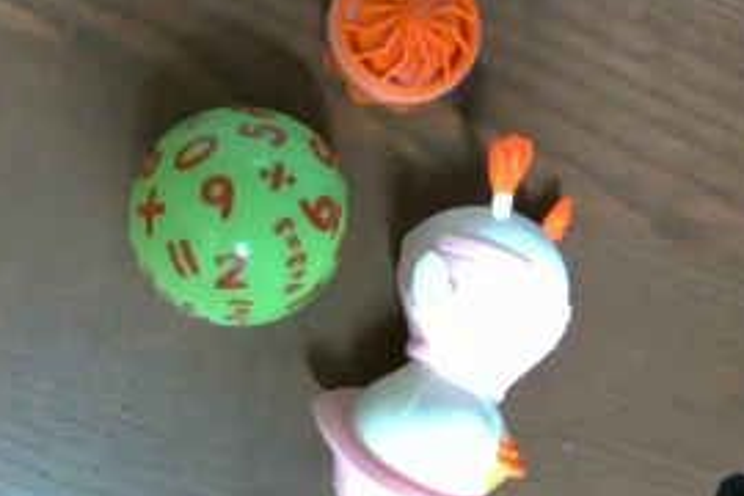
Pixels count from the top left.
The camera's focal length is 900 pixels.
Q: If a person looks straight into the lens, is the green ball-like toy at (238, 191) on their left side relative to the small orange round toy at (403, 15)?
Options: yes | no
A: no
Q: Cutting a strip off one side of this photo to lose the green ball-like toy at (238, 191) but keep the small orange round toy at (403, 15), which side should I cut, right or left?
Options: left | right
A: left
